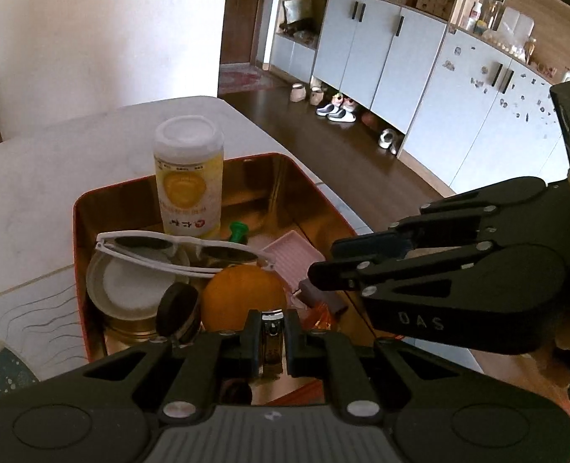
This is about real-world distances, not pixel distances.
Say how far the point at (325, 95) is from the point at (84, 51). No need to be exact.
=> 1.94m
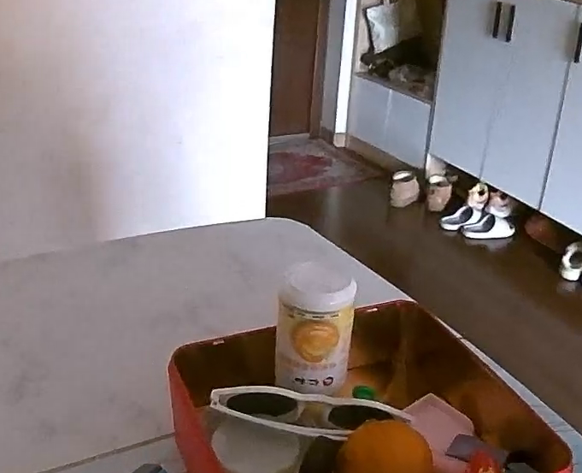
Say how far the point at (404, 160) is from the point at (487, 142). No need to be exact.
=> 0.56m
